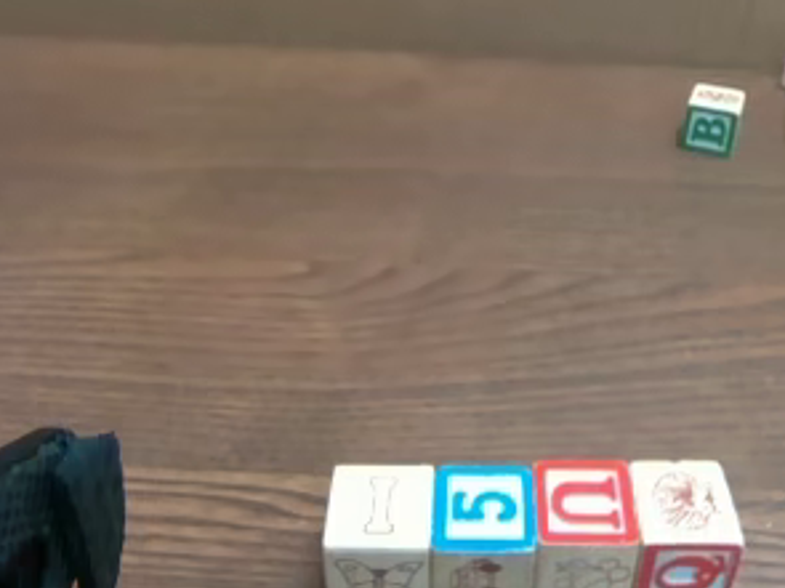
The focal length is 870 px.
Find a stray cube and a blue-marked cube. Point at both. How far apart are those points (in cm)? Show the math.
Stray cube: at (685, 506), depth ~ 25.7 cm
Blue-marked cube: at (485, 493), depth ~ 25.7 cm
Difference across the image ~ 6.0 cm
Depth difference = 25.7 - 25.7 = 0.0 cm
Straight-line distance = sqrt(difference across the image**2 + depth difference**2) = sqrt(6.0**2 + 0.0**2) = 6.0 cm
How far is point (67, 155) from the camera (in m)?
0.47
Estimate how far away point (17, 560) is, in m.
0.08
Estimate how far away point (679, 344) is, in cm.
36.4
